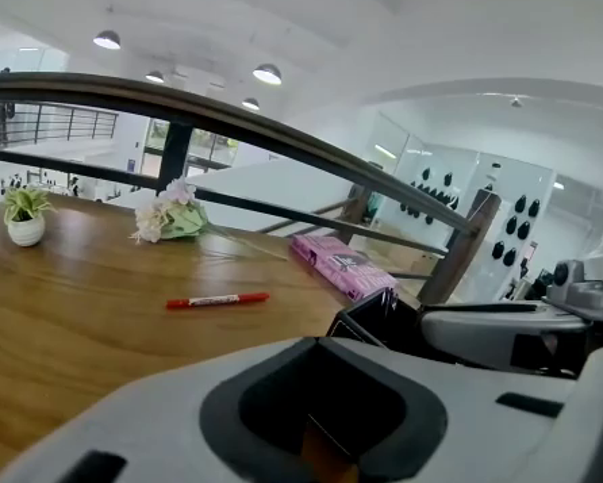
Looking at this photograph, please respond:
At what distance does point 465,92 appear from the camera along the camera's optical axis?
1256mm

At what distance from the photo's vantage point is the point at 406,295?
18.65 inches

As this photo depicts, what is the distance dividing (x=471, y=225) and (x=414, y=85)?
1.665 m

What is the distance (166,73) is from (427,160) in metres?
6.381

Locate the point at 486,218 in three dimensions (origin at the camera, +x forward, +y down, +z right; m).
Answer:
(1.040, -0.145, 1.208)

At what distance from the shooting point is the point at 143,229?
0.281 meters

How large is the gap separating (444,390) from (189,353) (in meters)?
0.217

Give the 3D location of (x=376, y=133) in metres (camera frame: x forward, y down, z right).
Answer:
(3.234, -1.945, 1.334)

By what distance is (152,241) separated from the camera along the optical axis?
1.032ft

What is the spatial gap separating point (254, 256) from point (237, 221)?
159.7cm

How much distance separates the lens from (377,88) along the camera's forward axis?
2.124m

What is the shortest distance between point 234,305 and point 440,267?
127.6 centimetres

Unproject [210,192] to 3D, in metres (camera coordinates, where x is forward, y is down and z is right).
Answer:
(0.521, -0.131, -0.249)

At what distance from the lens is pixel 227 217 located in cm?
185.3

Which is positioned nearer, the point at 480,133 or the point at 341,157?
the point at 341,157

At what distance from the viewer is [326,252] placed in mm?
479

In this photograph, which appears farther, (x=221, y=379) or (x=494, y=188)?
(x=494, y=188)

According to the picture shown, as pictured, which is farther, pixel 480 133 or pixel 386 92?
pixel 480 133

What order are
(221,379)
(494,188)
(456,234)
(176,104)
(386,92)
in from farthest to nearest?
1. (494,188)
2. (386,92)
3. (456,234)
4. (176,104)
5. (221,379)

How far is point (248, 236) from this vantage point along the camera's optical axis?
49.1 cm

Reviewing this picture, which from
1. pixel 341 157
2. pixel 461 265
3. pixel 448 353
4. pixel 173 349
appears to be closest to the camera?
pixel 448 353

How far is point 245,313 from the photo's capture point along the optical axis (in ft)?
0.861

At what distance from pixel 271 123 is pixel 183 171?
25.6 centimetres
